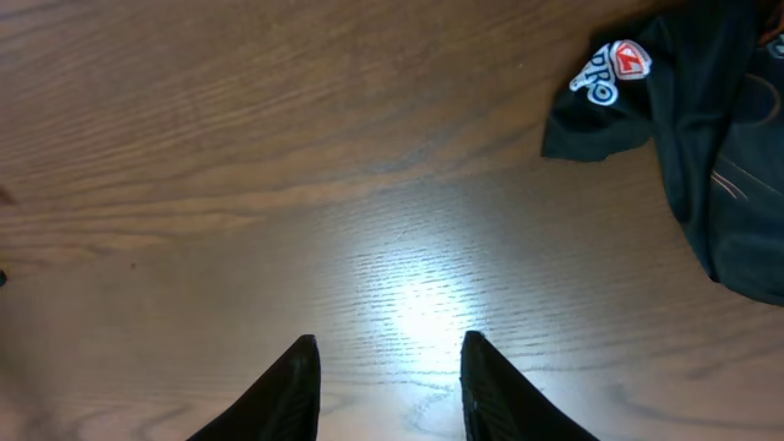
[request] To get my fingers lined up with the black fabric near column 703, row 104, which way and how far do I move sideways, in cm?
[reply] Right 16.5 cm.
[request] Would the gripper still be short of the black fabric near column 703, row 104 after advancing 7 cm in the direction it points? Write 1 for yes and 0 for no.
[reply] 1
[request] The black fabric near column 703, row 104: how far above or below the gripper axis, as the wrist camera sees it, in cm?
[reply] Up 4.0 cm.
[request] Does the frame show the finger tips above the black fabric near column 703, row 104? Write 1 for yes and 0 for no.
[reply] 0.
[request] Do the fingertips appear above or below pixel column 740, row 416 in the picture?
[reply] Above.
